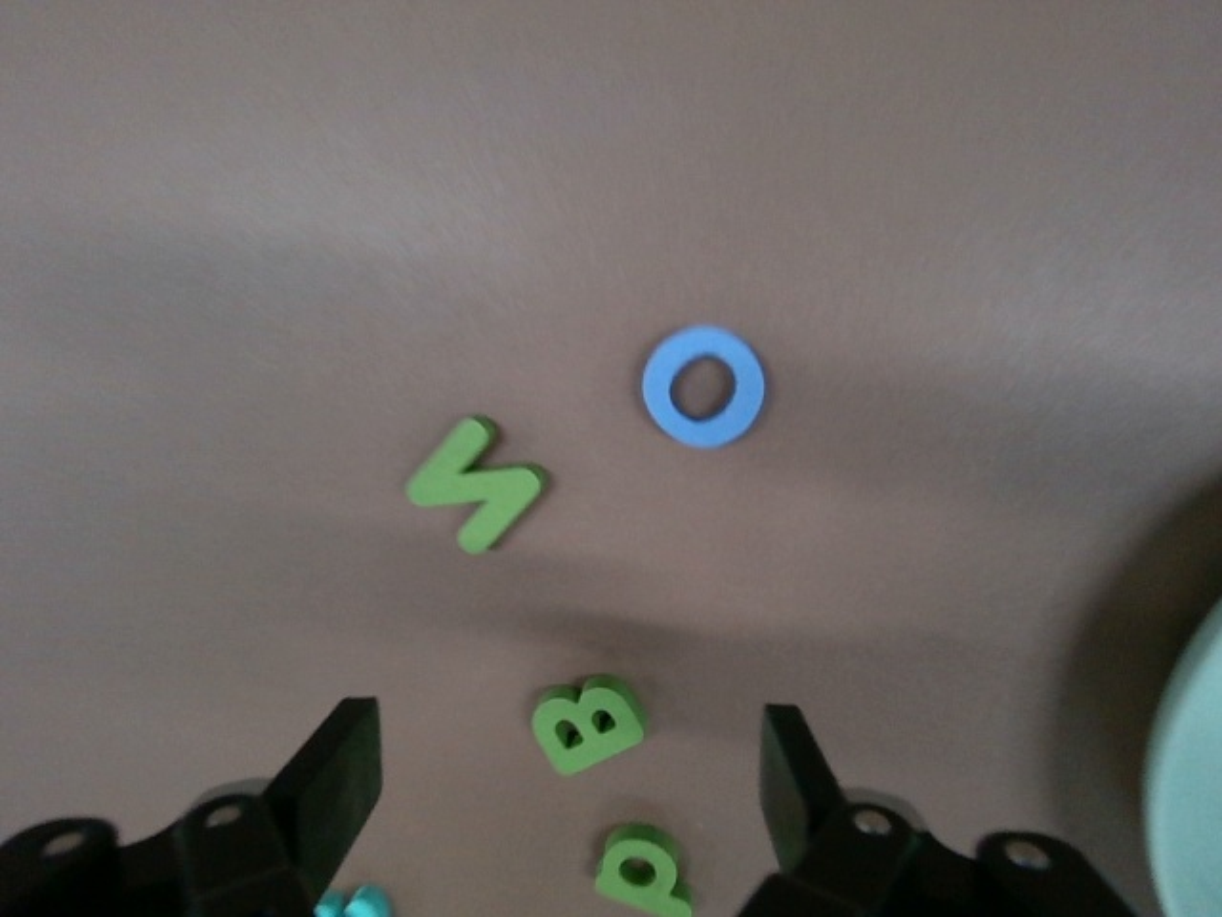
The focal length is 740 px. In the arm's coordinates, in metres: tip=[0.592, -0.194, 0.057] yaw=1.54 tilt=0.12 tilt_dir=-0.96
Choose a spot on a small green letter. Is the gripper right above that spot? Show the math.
Small green letter: pixel (583, 726)
Where the gripper would land: (604, 636)
Error right in the picture ≈ -0.006 m
Error up in the picture ≈ -0.027 m
Picture right, in the arm's axes = (cos(yaw), sin(yaw)) = (cos(1.54), sin(1.54)) = (0.031, 1.000)
Picture up, in the arm's axes = (-sin(yaw), cos(yaw)) = (-1.000, 0.031)
Move = error right × picture right + error up × picture up = -0.006 × (0.031, 1.000) + (-0.027) × (-1.000, 0.031) = (0.027, -0.007) m
Goal = tip + move = (0.592, -0.194) + (0.027, -0.007) = (0.619, -0.201) m
Distance to move = √(0.027² + (-0.007)²) = 0.028 m
Lined up (within 0.02 m)? 0.028 ≥ 0.02, so no
